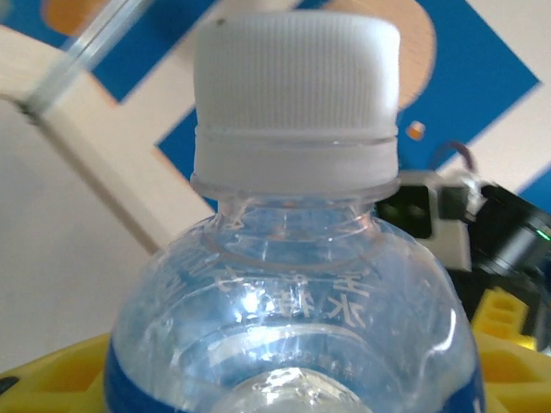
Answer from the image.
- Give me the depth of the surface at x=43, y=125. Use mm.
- Looking through the camera, the surface at x=43, y=125 is about 753 millimeters away.
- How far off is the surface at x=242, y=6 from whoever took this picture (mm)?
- The z-distance from the camera to the surface at x=242, y=6 is 689 millimeters.
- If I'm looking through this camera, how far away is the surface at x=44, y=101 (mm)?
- The surface at x=44, y=101 lies at roughly 747 millimeters from the camera.
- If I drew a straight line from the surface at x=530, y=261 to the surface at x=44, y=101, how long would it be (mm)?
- The surface at x=44, y=101 lies at a distance from the surface at x=530, y=261 of about 862 millimeters.
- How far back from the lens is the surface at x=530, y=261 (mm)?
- From the viewpoint of this photo, the surface at x=530, y=261 is 279 millimeters away.
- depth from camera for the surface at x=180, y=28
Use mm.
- The camera depth at the surface at x=180, y=28 is 710 millimeters.
